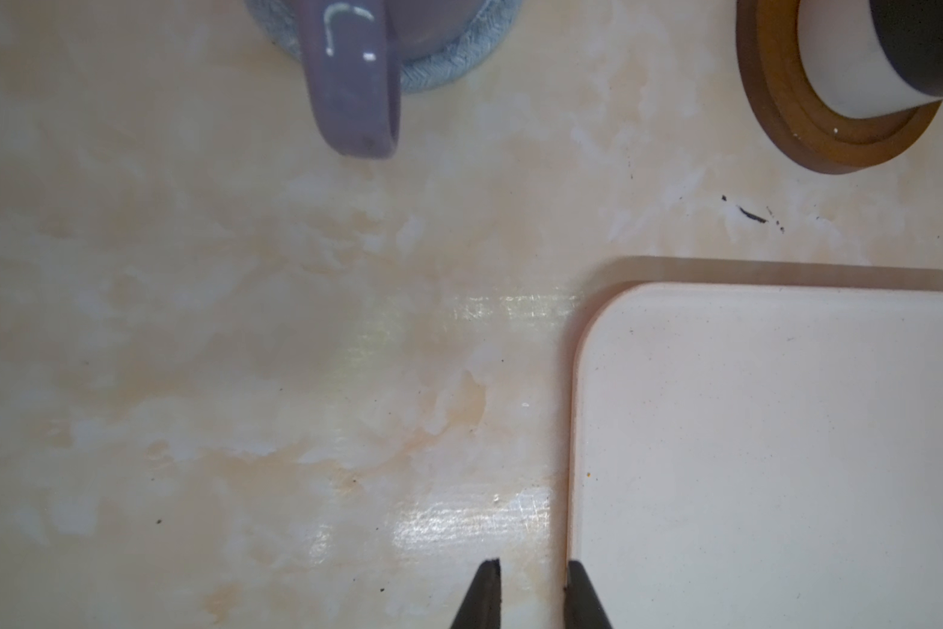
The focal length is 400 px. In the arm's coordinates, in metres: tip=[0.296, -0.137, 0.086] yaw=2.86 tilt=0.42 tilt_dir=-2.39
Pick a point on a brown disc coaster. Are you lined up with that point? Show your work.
Brown disc coaster: at (839, 141)
Spot straight below the gripper: (486, 459)
Gap right in the picture: about 0.156 m
Gap up in the picture: about 0.127 m
Picture right, in the arm's axes = (cos(yaw), sin(yaw)) = (cos(2.86), sin(2.86)) = (-0.961, 0.278)
Picture up, in the arm's axes = (-sin(yaw), cos(yaw)) = (-0.278, -0.961)
Move = gap right * picture right + gap up * picture up = 0.156 * (-0.961, 0.278) + 0.127 * (-0.278, -0.961) = (-0.185, -0.079) m
New position = tip + move = (0.296, -0.137) + (-0.185, -0.079) = (0.111, -0.216) m
Distance to move = sqrt((-0.185)^2 + (-0.079)^2) = 0.201 m
Lined up (within 0.02 m)? 0.201 >= 0.02, so no
